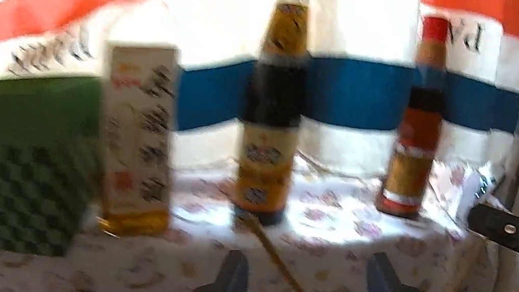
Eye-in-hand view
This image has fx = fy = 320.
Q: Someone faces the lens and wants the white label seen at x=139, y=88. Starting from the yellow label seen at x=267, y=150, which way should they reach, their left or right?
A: right
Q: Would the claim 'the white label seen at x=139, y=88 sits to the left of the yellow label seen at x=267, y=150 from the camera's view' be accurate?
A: yes
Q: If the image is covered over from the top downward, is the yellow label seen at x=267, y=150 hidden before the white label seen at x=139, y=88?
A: no
